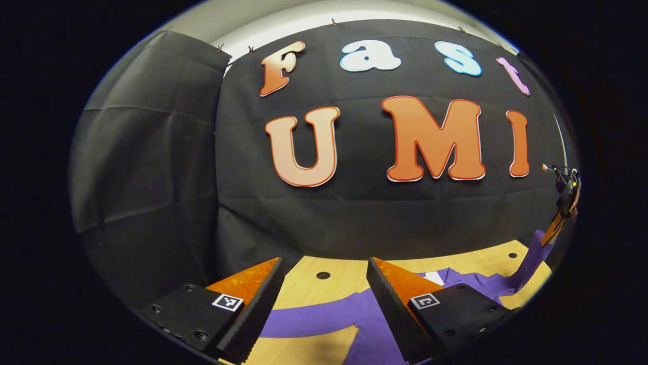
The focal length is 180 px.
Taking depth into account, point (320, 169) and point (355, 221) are 26.5 cm apart.
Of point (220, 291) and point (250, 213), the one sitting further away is point (250, 213).
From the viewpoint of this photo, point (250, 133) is 75.2 cm away.
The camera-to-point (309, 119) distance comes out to 63.5 cm.
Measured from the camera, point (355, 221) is 63.9 cm away.
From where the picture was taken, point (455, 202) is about 49.1 cm away.
